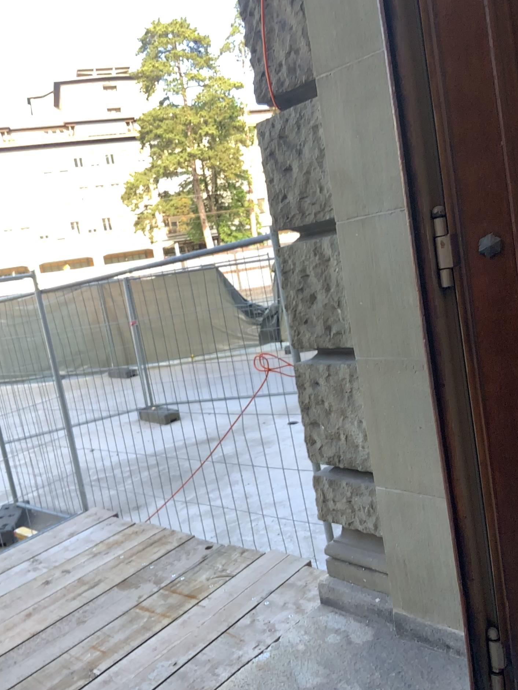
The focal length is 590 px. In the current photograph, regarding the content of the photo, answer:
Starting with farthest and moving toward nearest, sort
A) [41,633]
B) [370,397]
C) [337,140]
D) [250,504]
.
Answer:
[250,504] → [41,633] → [370,397] → [337,140]

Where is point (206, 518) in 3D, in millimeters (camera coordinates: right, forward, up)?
(-413, 4596, -1352)

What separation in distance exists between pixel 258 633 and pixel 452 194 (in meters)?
1.95

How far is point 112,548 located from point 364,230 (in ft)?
8.47

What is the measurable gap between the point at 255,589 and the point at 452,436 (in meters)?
1.55

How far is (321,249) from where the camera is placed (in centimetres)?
234

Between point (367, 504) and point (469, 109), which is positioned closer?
point (469, 109)

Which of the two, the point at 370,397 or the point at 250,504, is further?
the point at 250,504

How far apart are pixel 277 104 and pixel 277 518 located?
3.00 m

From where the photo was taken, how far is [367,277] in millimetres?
2115

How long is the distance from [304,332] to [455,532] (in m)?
0.96

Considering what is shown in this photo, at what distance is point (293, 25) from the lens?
216cm

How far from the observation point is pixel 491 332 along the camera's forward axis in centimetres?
165

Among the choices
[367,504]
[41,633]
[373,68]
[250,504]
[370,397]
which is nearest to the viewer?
[373,68]

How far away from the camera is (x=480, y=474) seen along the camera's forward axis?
1782 millimetres

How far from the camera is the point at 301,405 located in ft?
8.41

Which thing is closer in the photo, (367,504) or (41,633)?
(367,504)

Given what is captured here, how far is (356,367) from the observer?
2.29 meters

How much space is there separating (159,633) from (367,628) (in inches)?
36.5

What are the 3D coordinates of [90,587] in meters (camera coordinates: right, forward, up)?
(-0.90, 3.17, -1.30)

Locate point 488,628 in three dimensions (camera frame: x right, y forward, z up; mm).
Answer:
(725, 1872, -895)

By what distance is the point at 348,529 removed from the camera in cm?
254

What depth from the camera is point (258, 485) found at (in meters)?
5.01
